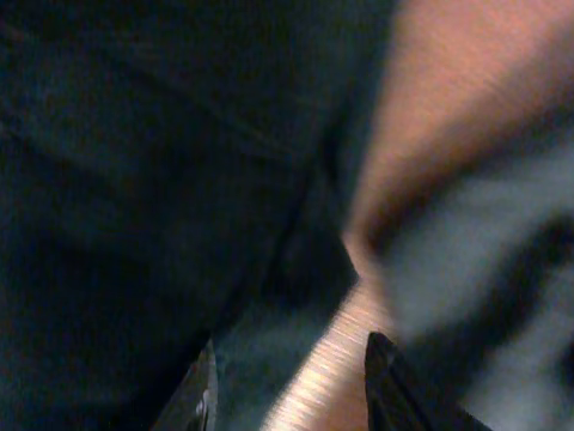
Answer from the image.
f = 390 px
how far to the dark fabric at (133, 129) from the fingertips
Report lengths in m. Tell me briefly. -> The straight-line distance between the gripper tips and the dark fabric at (133, 129) is 0.073 m.
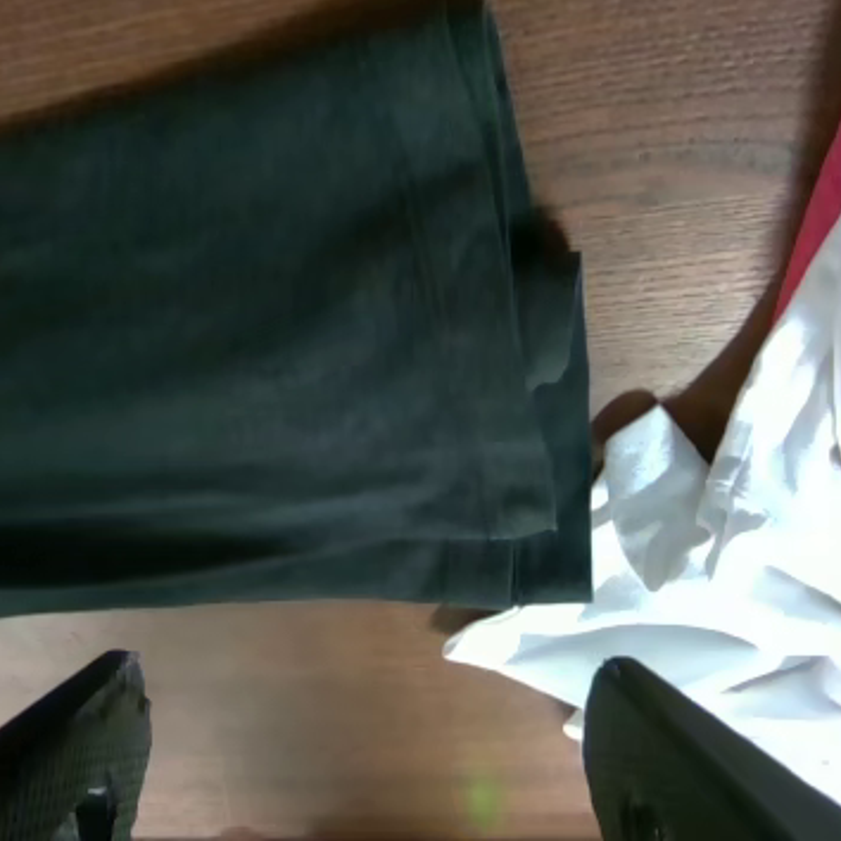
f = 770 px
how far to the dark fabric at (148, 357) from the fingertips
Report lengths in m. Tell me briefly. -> The straight-line distance between the gripper tips and the dark fabric at (148, 357) is 0.179 m.
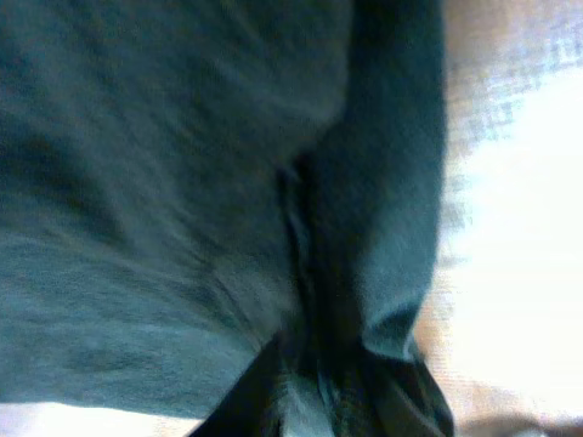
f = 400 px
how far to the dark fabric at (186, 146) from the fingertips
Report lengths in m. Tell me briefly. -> The straight-line distance between the gripper tips and the dark fabric at (186, 146) is 0.058 m.
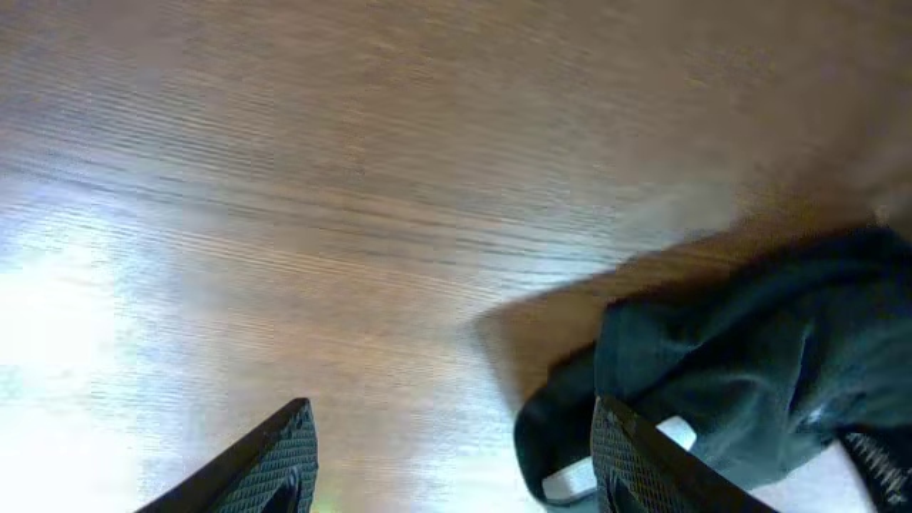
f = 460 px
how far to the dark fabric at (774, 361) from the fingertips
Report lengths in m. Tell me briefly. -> The straight-line distance between the gripper tips and the dark fabric at (774, 361) is 0.218 m.
